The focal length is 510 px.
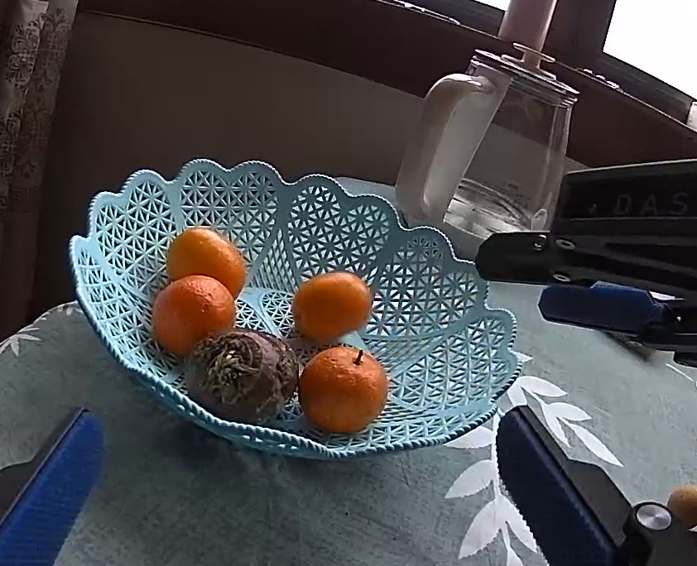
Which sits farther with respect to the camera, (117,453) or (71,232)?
(71,232)

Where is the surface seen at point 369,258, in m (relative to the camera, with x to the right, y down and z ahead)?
(0.013, -0.015, 0.325)

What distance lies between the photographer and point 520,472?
0.104 meters

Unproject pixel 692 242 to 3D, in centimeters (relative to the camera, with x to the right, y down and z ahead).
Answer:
(8.3, -0.9, 10.2)

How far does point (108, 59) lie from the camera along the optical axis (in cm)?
77.4

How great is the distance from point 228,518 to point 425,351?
14.8cm

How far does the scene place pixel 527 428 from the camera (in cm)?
10.5

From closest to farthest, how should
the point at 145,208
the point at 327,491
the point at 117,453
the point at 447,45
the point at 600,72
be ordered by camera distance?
1. the point at 117,453
2. the point at 327,491
3. the point at 145,208
4. the point at 447,45
5. the point at 600,72

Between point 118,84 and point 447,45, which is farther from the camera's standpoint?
point 118,84

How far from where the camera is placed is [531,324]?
38.5cm

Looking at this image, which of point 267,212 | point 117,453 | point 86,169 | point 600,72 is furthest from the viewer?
point 86,169

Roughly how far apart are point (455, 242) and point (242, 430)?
13.74 inches

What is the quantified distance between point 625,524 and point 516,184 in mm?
431

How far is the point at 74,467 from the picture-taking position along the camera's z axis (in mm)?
91

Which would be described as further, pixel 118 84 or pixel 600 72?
pixel 118 84

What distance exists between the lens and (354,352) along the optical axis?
0.226 metres

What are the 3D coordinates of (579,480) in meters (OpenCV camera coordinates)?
(0.045, 0.037, 0.085)

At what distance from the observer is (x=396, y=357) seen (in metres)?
0.282

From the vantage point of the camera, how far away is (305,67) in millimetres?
693

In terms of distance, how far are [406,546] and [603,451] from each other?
163 millimetres

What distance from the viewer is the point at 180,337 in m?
0.217

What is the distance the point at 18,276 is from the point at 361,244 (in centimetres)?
83.8

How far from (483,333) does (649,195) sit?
6.40 inches
